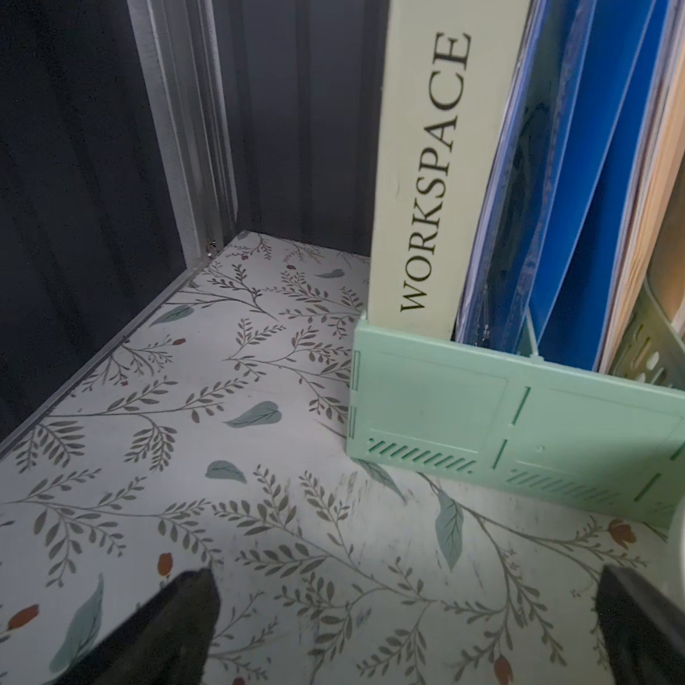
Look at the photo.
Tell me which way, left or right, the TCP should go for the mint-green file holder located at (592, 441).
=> Right.
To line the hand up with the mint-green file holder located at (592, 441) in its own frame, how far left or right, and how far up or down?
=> Right: 9.4 cm, then down: 3.6 cm.
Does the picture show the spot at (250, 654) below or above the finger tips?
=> Below.
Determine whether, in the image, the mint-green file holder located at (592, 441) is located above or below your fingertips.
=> Above.
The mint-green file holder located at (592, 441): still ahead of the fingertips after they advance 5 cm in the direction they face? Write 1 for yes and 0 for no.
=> 1
